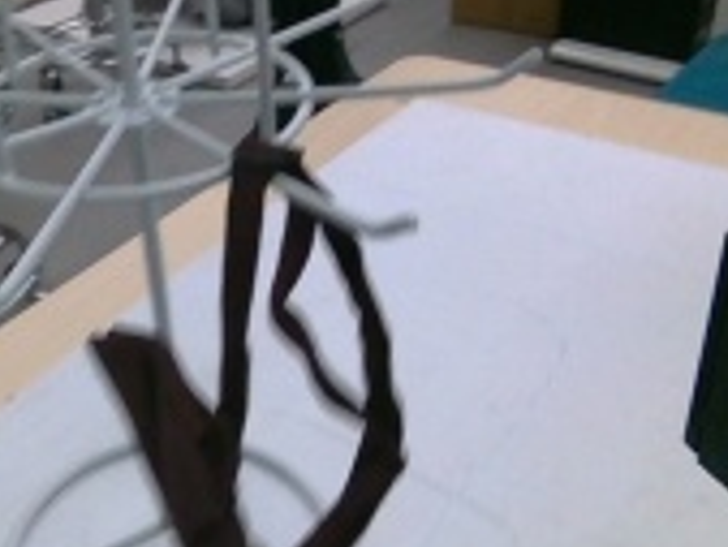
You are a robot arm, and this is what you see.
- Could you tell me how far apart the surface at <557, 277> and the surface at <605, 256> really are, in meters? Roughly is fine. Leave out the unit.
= 0.04
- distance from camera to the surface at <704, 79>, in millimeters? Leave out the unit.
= 1741
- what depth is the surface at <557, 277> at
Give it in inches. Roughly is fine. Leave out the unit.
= 21
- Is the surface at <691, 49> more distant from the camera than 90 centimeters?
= Yes
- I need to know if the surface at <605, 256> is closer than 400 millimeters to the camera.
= No
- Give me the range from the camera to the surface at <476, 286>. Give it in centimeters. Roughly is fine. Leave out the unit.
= 53
